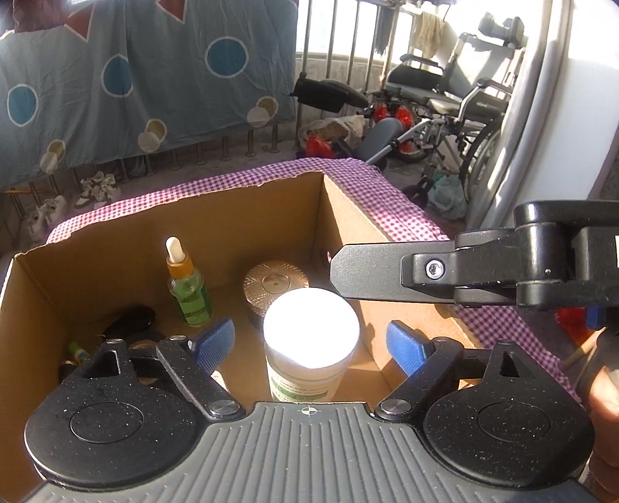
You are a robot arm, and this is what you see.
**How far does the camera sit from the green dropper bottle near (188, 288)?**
The green dropper bottle near (188, 288) is at a depth of 21.5cm.

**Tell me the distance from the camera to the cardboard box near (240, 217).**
The distance between the lens and the cardboard box near (240, 217) is 23.7cm.

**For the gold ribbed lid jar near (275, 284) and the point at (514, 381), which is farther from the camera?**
When the gold ribbed lid jar near (275, 284) and the point at (514, 381) are compared by camera distance, the farther is the gold ribbed lid jar near (275, 284).

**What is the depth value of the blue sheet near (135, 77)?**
The range from the camera to the blue sheet near (135, 77) is 91.1cm.

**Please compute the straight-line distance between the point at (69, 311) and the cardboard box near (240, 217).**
As the crow flies, the point at (69, 311) to the cardboard box near (240, 217) is 19.6cm.

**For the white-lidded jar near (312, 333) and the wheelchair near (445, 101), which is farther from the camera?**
Between the white-lidded jar near (312, 333) and the wheelchair near (445, 101), the more distant from the lens is the wheelchair.

